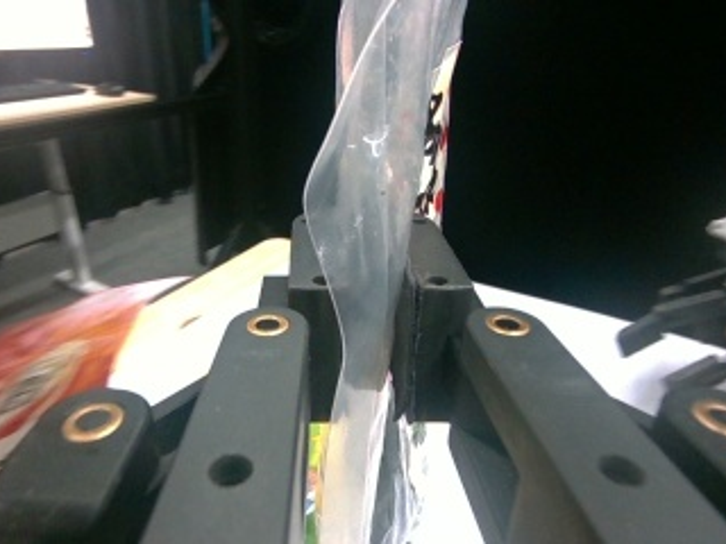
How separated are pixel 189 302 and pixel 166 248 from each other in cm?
177.3

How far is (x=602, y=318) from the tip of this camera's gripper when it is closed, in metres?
0.550

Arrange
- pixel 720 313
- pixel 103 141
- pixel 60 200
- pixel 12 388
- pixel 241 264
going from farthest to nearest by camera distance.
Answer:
pixel 103 141 → pixel 60 200 → pixel 241 264 → pixel 720 313 → pixel 12 388

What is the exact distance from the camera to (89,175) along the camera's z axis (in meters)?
2.265

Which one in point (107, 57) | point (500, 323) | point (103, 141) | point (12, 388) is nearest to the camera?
point (500, 323)

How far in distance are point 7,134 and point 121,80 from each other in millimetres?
1135

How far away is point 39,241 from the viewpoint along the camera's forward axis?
86.02 inches

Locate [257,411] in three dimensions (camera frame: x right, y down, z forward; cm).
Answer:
(-1.3, 1.7, 6.0)

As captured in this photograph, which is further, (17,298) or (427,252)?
(17,298)

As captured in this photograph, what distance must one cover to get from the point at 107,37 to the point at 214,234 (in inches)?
41.84

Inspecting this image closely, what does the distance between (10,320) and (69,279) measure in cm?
27.8

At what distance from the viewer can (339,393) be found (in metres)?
0.092

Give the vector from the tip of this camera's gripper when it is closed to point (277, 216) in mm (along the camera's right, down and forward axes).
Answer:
(-273, -175, 1467)

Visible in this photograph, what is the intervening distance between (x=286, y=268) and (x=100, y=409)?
0.600m

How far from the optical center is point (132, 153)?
8.092ft

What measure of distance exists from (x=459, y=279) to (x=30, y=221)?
194.1 centimetres

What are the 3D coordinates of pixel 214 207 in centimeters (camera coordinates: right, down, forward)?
(-48.8, -21.2, 158.3)

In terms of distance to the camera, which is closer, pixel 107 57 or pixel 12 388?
pixel 12 388

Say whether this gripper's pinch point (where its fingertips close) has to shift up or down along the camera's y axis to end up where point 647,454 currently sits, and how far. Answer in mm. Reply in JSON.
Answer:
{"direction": "down", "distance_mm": 24}

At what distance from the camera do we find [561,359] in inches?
2.81

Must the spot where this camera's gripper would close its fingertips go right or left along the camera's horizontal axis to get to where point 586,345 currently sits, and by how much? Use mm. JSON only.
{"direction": "right", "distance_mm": 234}

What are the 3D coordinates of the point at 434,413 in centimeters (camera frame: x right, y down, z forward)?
(1.3, 2.6, 9.1)

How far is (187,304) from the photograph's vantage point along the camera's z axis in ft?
1.898

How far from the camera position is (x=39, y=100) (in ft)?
4.189

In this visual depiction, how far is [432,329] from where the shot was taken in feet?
0.283

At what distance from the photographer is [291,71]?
136.4cm

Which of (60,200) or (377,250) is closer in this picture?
(377,250)
